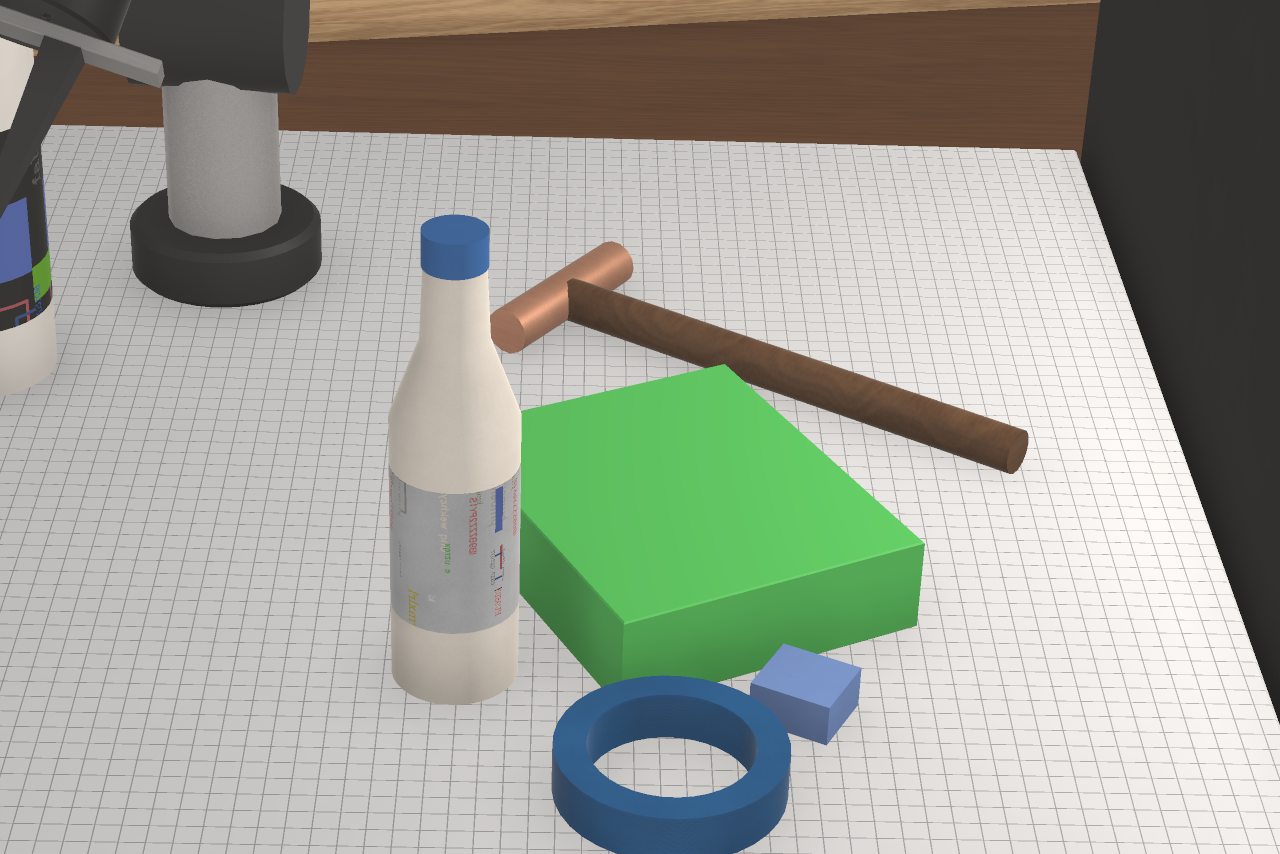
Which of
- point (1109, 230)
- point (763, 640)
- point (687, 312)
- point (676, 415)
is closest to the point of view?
point (763, 640)

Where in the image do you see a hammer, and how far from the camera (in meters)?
(747,357), 1.569 meters

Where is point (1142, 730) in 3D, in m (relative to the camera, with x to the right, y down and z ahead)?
(0.234, 0.141, 1.311)

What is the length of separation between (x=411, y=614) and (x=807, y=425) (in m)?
0.333

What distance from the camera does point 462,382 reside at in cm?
123.6

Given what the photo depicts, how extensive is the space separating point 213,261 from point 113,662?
0.359 m

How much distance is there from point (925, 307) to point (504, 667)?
18.30 inches

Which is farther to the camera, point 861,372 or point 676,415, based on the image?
point 861,372

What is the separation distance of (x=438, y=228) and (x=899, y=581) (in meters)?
0.300

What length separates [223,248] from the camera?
163.2cm

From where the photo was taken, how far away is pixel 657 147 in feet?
6.096

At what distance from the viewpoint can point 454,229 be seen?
4.004 feet

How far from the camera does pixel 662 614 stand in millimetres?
1295

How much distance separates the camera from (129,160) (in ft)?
5.950

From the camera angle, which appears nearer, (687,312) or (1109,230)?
(687,312)

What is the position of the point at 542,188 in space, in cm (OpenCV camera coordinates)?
(-6.2, -15.2, 179.8)

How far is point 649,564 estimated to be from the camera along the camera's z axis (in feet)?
4.361

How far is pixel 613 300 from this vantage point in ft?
5.296
